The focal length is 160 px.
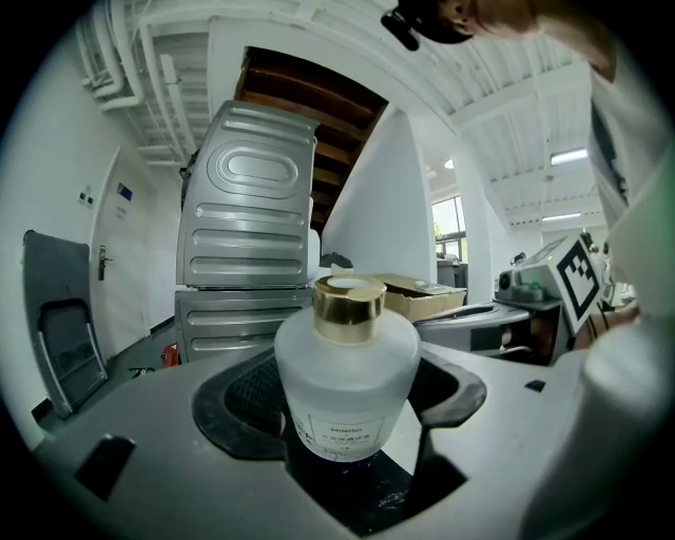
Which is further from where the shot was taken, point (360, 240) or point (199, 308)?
point (360, 240)

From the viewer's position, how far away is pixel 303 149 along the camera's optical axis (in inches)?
23.47

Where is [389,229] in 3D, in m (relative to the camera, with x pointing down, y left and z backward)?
(-0.320, -0.414, -1.265)

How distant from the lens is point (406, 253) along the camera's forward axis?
1122mm

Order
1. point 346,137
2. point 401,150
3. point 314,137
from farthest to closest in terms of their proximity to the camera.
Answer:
1. point 346,137
2. point 401,150
3. point 314,137

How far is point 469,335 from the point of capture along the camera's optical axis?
0.103 metres

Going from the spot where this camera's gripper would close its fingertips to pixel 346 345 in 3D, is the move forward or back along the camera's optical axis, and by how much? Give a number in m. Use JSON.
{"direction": "back", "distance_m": 0.046}

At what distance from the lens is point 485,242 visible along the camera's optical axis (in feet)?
3.927

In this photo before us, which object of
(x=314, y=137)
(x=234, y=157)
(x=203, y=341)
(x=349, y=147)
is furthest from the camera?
(x=349, y=147)

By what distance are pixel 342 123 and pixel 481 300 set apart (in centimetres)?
213.8

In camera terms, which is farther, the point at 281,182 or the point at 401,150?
the point at 401,150

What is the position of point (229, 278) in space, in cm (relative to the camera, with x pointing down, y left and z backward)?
(3.6, 36.2, -46.1)

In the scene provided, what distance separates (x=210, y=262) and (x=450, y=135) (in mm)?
2175

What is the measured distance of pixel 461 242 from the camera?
5.410 meters

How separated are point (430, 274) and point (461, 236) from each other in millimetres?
6150

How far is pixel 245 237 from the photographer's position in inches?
19.27

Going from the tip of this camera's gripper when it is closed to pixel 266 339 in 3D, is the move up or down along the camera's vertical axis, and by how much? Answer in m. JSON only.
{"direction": "down", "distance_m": 0.202}

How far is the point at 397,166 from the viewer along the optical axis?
1.171 meters

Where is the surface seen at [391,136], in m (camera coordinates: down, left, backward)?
(-1.221, -0.483, -1.190)

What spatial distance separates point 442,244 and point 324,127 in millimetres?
6638

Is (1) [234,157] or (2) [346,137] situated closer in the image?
(1) [234,157]

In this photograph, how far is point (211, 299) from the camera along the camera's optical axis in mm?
429

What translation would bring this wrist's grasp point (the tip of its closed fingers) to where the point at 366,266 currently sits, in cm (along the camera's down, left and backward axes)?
(-6.9, -24.9, -139.9)

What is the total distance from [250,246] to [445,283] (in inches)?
59.13

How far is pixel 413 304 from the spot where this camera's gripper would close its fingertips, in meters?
0.467

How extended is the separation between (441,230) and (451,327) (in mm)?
7362

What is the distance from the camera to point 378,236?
1.377 meters
